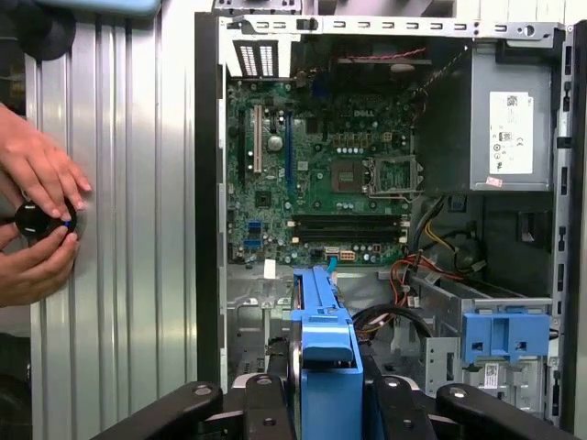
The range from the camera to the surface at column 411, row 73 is 37.6 centimetres.
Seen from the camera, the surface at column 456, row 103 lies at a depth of 37.3 centimetres.
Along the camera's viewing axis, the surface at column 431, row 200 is 49.8 centimetres out.
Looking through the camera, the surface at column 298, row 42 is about 34.6 centimetres away.
